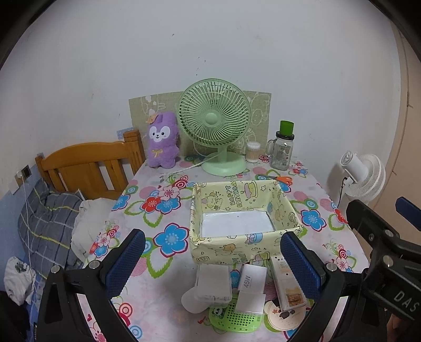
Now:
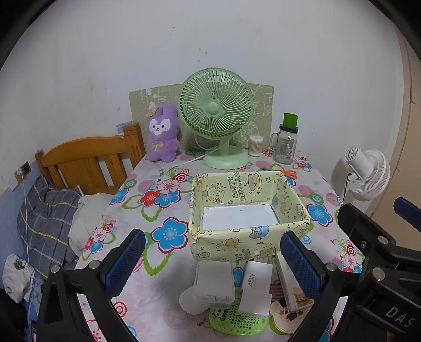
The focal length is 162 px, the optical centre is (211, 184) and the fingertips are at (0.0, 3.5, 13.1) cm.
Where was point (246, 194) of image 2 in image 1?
[243, 202]
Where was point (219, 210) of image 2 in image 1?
[217, 216]
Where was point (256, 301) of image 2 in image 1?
[251, 301]
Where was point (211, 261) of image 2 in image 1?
[210, 264]
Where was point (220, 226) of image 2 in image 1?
[218, 233]
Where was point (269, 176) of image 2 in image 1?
[264, 184]
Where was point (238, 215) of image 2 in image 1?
[236, 221]
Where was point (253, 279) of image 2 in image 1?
[249, 281]
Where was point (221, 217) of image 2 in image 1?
[219, 223]
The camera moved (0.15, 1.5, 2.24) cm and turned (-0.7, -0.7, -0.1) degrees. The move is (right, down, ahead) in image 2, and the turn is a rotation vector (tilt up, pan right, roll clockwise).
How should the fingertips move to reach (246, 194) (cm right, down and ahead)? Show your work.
Match in image 1: (243, 202)
Lens distortion: small
With the camera's turn undone = (243, 202) rotated by (0.7, 0.7, 0.1) degrees = (245, 200)
Shift in y = 200 - 194 = 6 px, too small to triangulate
Depth: about 36.7 cm
Right of the camera: about 8.0 cm
Down from the camera: about 2.5 cm
Offset = (right, down, depth) - fingertips = (8.0, 2.5, 36.7) - (0.0, 3.5, 13.1) = (8.0, -1.0, 23.6) cm
Would the fingertips close on that exact spot? no
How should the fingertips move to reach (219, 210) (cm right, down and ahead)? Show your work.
Match in image 1: (217, 216)
Lens distortion: small
With the camera's turn undone = (217, 216) rotated by (0.7, 0.7, 0.1) degrees = (219, 214)
Shift in y = 214 - 210 = 4 px, too small to triangulate
Depth: about 37.5 cm
Right of the camera = (x - centre x) * depth / focal length = (219 - 211) * 37.5 / 162 = 1.9 cm
Down from the camera = (y - centre y) * depth / focal length = (210 - 184) * 37.5 / 162 = 6.0 cm
Offset = (right, down, depth) - fingertips = (1.9, 6.0, 37.5) - (0.0, 3.5, 13.1) = (1.9, 2.5, 24.4) cm
Would the fingertips close on that exact spot? no
